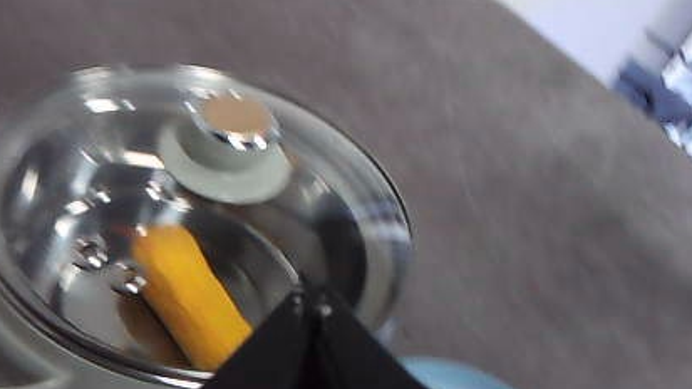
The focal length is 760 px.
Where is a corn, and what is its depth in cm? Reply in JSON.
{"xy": [190, 294], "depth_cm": 43.2}
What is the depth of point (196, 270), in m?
0.445
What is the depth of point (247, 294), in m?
0.502
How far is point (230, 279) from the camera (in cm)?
50.1
